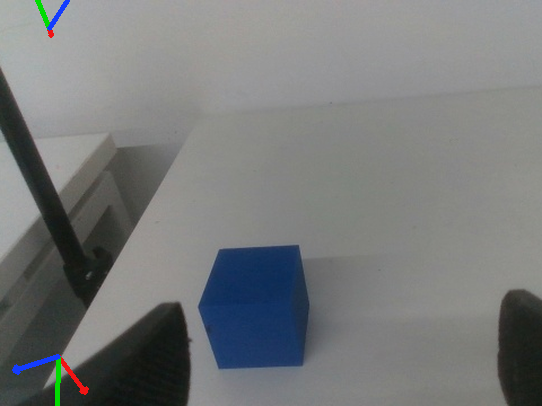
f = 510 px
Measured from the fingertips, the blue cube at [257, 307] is 0.140 m away.
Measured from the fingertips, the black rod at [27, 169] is 0.370 m away.
